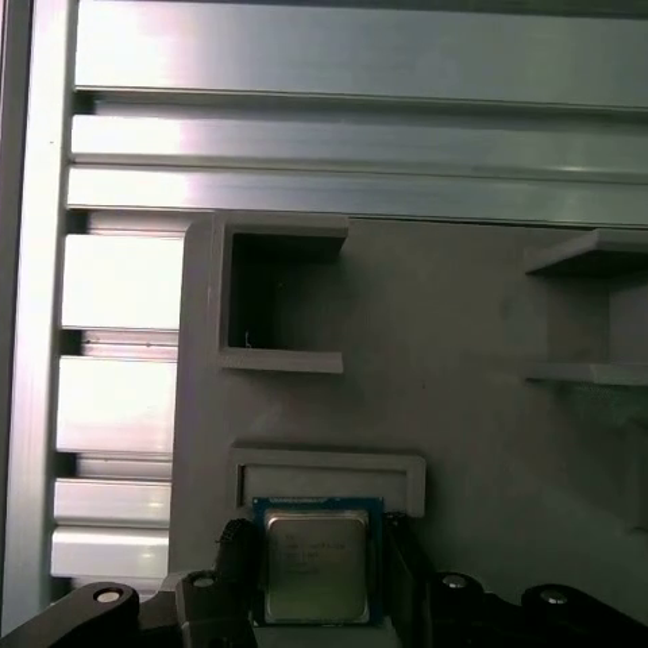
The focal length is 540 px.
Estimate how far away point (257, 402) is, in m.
0.162
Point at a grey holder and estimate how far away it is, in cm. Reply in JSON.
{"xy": [633, 296], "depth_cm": 14.9}
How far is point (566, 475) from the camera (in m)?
0.161
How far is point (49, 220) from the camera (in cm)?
17.1
